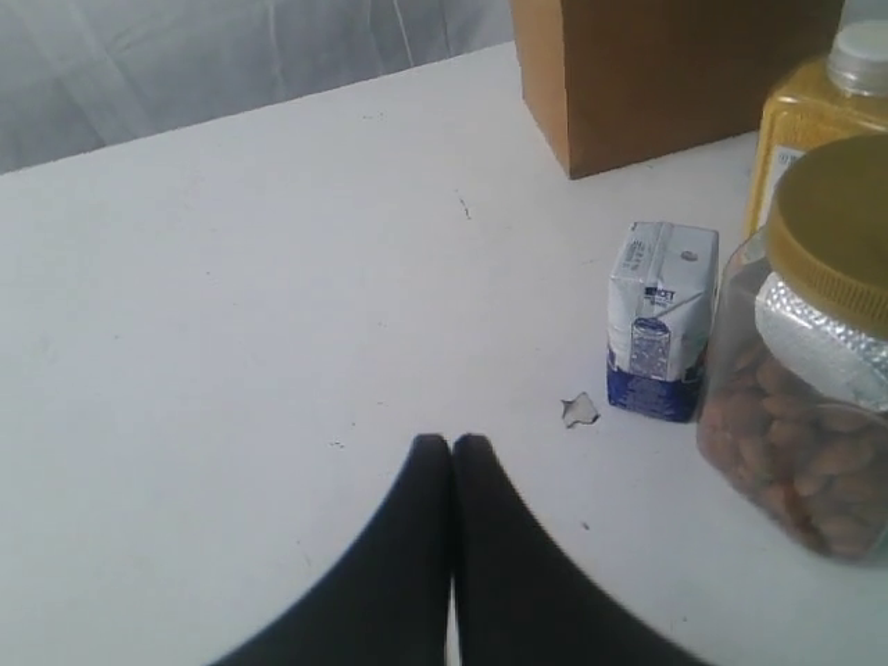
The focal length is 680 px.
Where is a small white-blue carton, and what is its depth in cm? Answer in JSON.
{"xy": [662, 323], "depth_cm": 32.1}
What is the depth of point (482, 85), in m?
0.672
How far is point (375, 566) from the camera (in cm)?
7.6
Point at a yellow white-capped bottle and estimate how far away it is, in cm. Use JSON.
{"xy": [812, 125], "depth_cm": 34.5}
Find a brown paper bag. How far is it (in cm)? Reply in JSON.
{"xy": [652, 77], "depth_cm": 46.3}
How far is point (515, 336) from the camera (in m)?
0.431
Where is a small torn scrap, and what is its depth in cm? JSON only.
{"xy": [579, 408], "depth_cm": 38.5}
